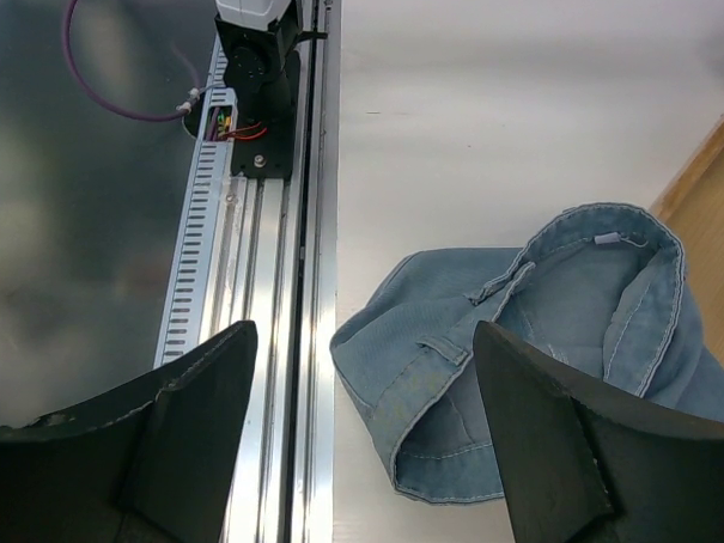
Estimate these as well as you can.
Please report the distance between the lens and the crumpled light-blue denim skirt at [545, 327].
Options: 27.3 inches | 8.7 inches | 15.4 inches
15.4 inches

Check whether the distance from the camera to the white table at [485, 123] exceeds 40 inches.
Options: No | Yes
No

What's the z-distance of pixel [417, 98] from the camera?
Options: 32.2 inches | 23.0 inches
23.0 inches

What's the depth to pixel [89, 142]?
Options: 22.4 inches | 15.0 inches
22.4 inches

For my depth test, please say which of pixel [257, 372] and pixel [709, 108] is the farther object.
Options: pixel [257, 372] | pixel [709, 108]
pixel [709, 108]

